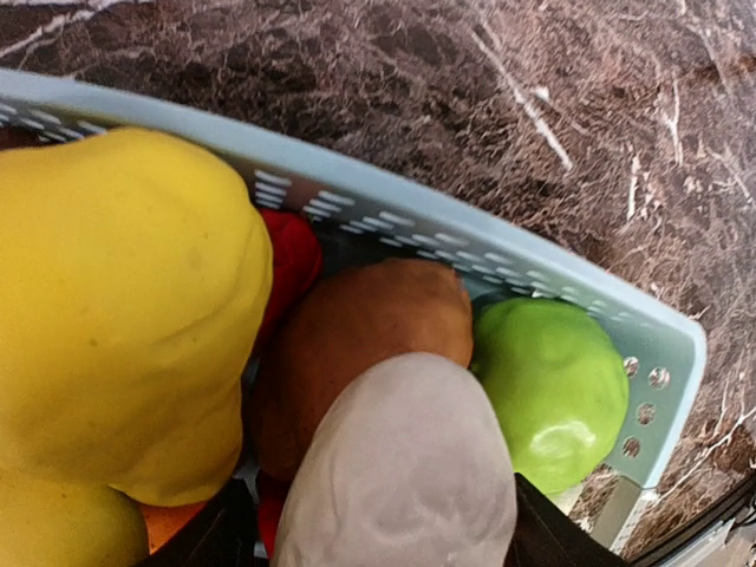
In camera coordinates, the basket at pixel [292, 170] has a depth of 7.6 centimeters.
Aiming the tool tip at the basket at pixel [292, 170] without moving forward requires 1.7 centimeters left and 7.6 centimeters up.
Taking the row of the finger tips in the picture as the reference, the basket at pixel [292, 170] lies above it.
